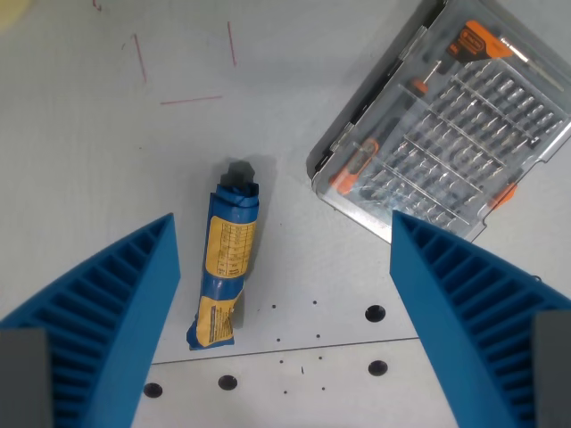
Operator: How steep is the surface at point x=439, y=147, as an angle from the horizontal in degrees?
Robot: Roughly 3 degrees.
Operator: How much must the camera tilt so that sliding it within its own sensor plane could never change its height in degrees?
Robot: Roughly 25 degrees.
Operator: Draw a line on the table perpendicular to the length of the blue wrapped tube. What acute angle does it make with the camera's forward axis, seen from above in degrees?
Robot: Roughly 79 degrees.
